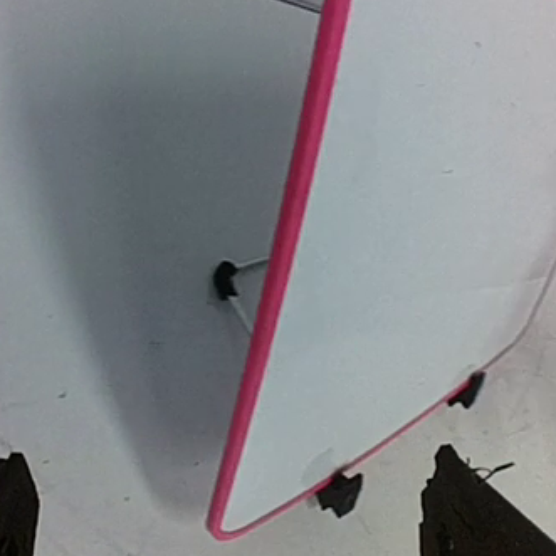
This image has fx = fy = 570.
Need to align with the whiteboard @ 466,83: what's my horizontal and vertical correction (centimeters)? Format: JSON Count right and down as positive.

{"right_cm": 8.9, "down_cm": -3.9}

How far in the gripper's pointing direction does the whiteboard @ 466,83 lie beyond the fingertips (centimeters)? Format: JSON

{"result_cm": 14.3}

